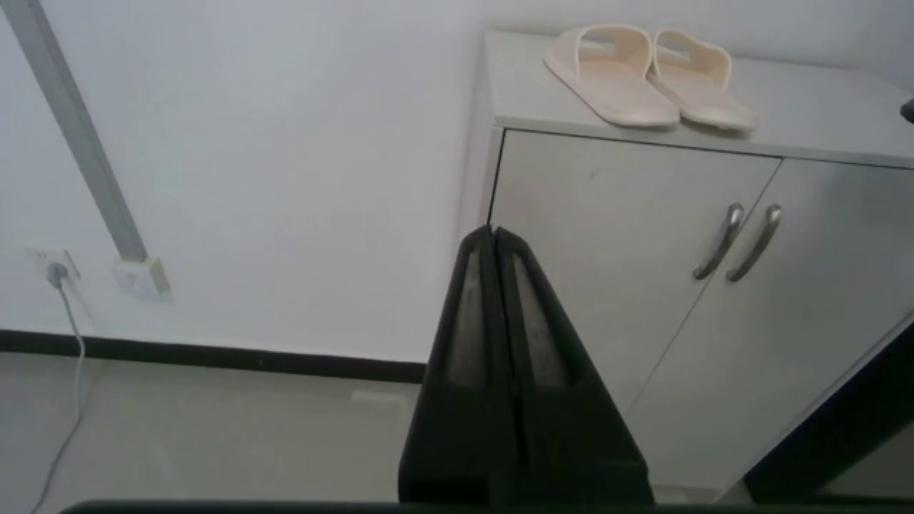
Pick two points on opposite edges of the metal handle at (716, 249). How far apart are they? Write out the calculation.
Real span ≈ 7.8 cm
Opposite edges: (701, 278), (741, 206)
Span in the image = √((741 − 701)² + (278 − 206)²) = 82 px
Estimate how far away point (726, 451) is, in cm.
67.9
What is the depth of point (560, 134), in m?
0.356
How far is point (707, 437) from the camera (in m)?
0.651
